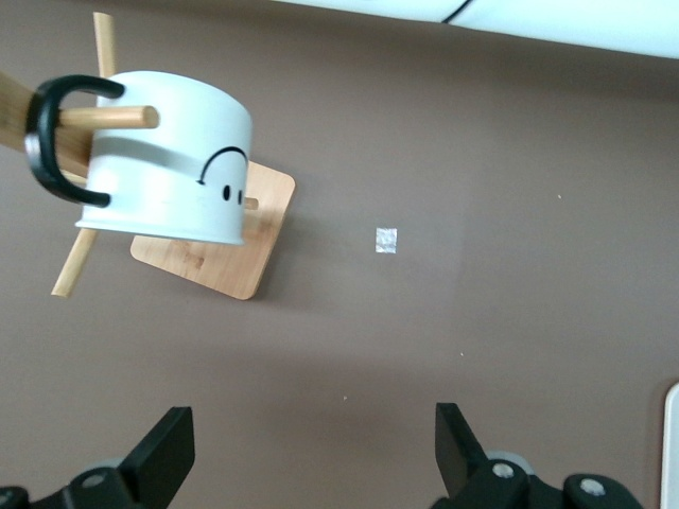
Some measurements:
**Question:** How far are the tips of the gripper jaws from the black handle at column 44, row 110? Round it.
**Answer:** It measures 18 centimeters.

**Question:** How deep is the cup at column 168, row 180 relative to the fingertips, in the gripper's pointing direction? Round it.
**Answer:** It's 6 centimeters.

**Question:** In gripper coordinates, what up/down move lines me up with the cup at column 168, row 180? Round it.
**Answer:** You'd move 10 centimeters up.

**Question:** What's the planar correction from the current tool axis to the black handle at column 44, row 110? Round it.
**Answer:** Shift 12 centimeters left and 13 centimeters up.

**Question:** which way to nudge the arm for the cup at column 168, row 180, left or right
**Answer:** Left for the cup at column 168, row 180.

